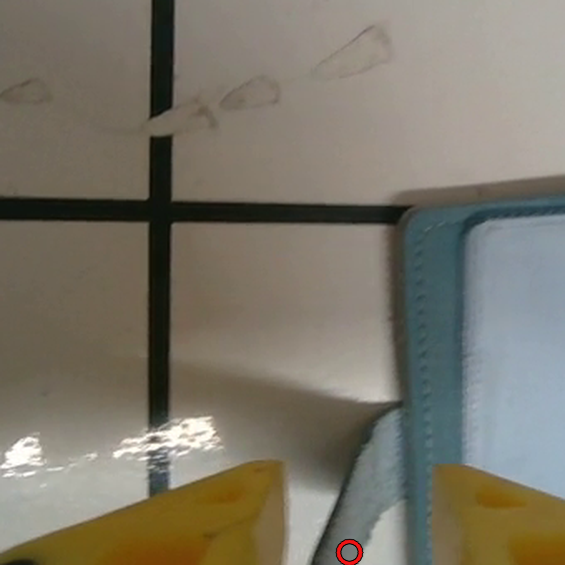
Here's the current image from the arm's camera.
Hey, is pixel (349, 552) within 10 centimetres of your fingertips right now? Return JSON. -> {"result": true}
